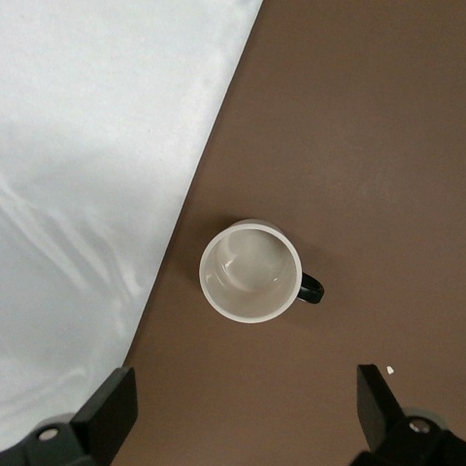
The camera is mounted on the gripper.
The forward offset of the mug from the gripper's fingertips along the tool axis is 10.6 inches.
